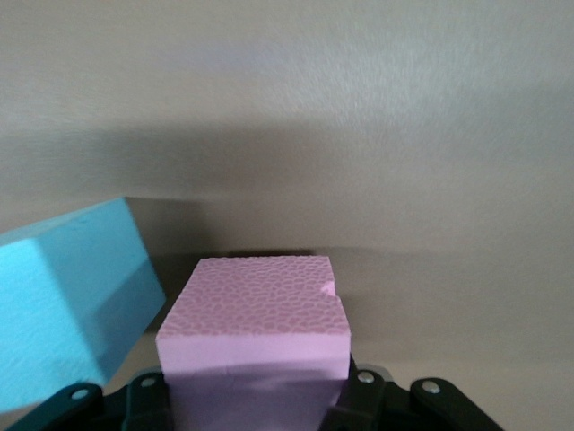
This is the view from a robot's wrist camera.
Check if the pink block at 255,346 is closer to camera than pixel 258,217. Yep.
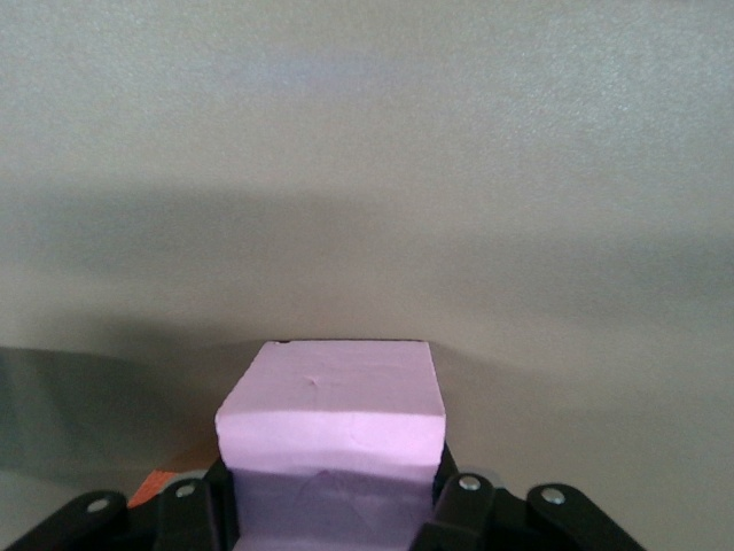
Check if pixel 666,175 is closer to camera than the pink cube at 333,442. Nope.
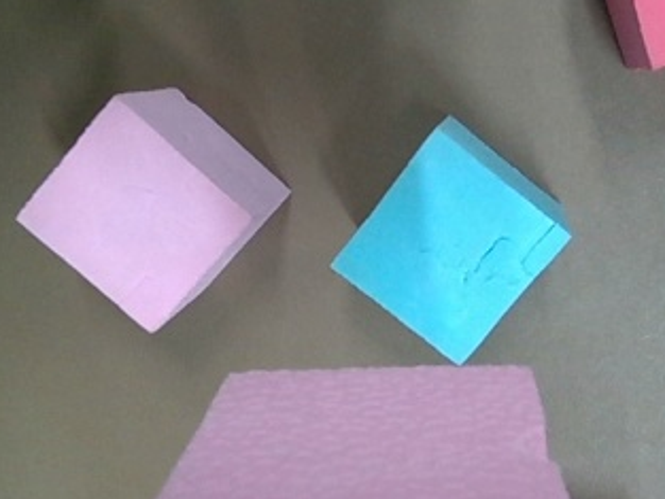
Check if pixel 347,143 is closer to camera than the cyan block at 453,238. Nope.
